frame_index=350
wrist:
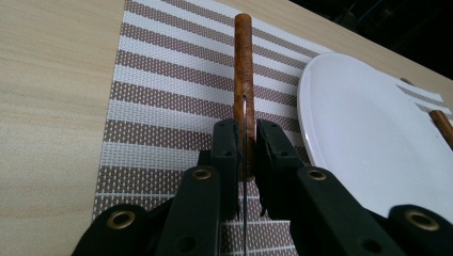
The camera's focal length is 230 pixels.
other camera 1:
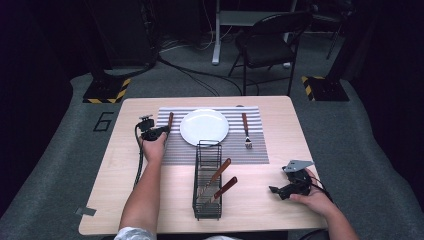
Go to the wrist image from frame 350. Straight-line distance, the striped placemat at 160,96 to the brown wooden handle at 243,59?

5.0 cm

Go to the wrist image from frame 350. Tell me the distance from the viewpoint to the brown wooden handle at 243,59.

11.3 cm

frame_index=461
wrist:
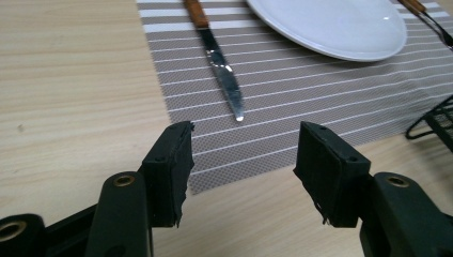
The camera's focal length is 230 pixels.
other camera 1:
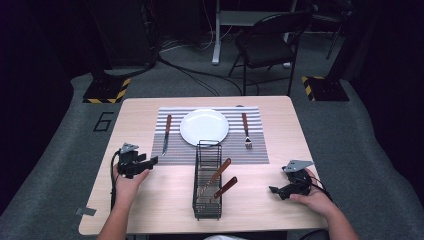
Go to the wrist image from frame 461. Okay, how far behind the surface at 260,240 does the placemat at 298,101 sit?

6.3 cm

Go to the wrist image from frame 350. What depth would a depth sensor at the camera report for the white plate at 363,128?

20.0 cm

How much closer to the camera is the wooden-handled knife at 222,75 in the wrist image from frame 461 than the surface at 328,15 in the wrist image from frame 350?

86.5 cm

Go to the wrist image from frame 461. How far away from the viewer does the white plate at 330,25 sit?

26.7 cm

